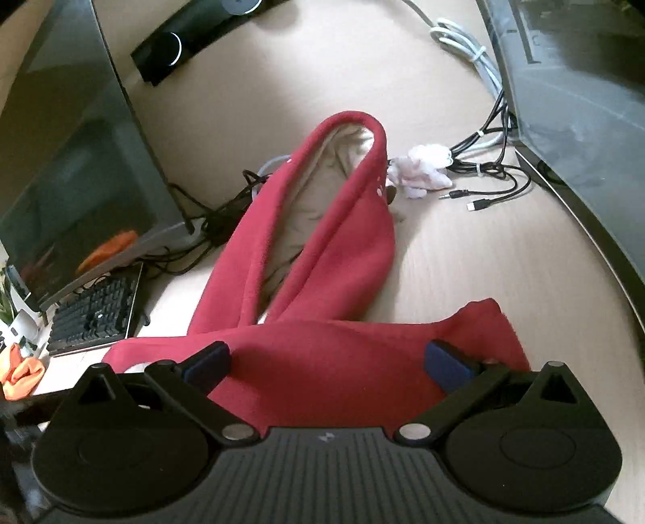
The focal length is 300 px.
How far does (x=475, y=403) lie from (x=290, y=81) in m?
0.474

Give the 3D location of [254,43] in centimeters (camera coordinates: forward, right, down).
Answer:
(35.3, -11.4, -36.0)

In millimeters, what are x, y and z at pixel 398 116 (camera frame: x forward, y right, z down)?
(404, 106, -244)

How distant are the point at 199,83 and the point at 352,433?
0.535m

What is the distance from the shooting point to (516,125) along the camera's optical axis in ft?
0.932

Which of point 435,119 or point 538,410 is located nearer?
point 538,410

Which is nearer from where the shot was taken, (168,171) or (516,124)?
(516,124)

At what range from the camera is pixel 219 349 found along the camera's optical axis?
0.113 metres

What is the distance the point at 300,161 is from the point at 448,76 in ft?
0.969

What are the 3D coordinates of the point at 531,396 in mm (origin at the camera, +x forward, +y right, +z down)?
(62, 54, 32)

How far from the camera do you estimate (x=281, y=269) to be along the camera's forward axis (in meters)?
0.275

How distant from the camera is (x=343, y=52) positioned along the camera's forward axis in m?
0.356

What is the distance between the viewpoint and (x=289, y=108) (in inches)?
16.40

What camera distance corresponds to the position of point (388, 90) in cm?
38.4

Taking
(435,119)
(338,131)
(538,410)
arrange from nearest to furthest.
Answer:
(538,410), (338,131), (435,119)

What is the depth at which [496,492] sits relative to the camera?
37 mm

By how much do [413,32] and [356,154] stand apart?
0.253m

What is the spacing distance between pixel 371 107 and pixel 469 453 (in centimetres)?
46.1

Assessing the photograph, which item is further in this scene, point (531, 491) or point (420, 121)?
point (420, 121)

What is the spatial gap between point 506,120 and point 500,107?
29 millimetres

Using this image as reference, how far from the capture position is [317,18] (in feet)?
1.063

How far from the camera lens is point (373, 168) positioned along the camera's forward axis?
25.8cm

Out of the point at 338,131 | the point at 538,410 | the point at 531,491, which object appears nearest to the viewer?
the point at 531,491
